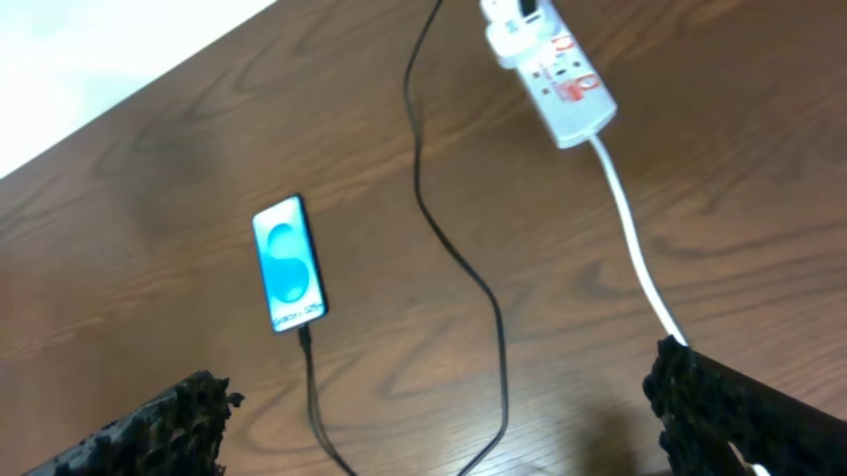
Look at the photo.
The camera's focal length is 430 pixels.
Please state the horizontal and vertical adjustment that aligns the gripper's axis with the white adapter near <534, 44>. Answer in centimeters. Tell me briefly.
You'd move 11.3 cm to the right and 6.9 cm up.
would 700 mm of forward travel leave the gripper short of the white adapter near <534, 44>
No
